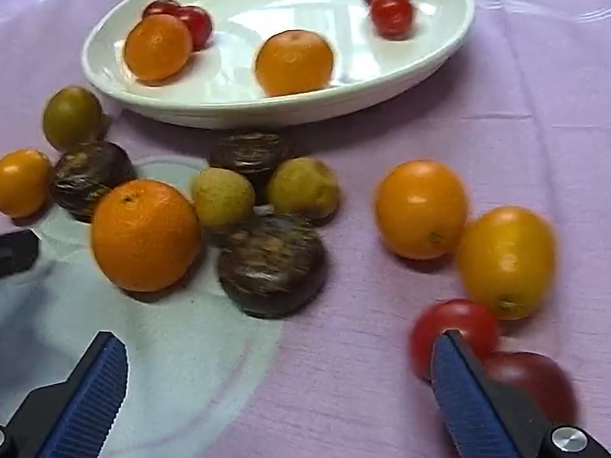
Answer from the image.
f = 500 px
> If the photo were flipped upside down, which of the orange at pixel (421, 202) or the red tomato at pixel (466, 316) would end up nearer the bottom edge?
the orange
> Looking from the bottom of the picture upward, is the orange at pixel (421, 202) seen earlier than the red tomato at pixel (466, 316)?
no
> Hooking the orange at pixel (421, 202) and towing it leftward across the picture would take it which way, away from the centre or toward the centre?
toward the centre
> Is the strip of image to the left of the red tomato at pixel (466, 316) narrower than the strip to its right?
no
